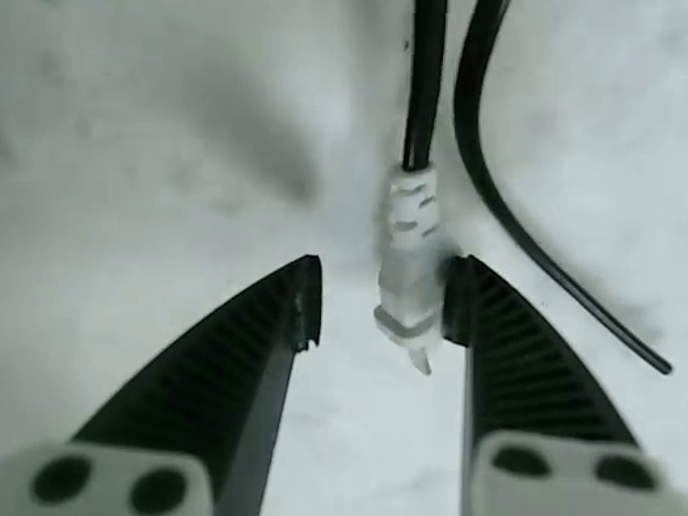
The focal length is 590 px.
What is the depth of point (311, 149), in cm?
12.1
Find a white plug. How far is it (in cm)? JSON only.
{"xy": [418, 253], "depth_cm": 12.6}
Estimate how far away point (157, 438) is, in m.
0.08
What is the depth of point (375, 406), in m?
0.16
